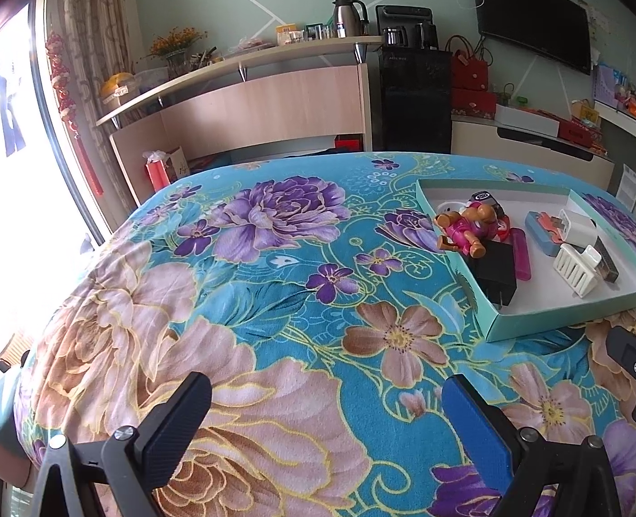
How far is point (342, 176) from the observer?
421 mm

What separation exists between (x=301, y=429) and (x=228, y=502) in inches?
2.71

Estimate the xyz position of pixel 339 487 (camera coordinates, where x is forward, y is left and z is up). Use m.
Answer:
(0.114, -0.011, -0.125)

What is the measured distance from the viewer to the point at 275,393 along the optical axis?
0.548 feet

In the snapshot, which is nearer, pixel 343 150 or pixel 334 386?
pixel 334 386

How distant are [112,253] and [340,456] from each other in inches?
15.37

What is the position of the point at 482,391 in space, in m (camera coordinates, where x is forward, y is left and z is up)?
(0.143, -0.109, -0.084)

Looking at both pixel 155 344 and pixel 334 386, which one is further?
pixel 155 344

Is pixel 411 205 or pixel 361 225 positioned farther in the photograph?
pixel 411 205

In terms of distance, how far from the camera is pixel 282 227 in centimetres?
33.2

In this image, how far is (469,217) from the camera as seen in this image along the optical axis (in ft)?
0.715

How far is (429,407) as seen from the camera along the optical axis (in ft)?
0.467

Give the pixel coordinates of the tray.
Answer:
[567, 313]

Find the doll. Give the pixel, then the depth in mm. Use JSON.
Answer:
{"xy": [464, 235], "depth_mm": 202}

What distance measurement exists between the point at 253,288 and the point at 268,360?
0.265ft

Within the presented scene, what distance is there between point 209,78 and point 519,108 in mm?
1819

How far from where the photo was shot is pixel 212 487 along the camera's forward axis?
0.382 feet

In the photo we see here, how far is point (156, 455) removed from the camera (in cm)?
5.6

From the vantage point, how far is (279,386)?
17.1 centimetres
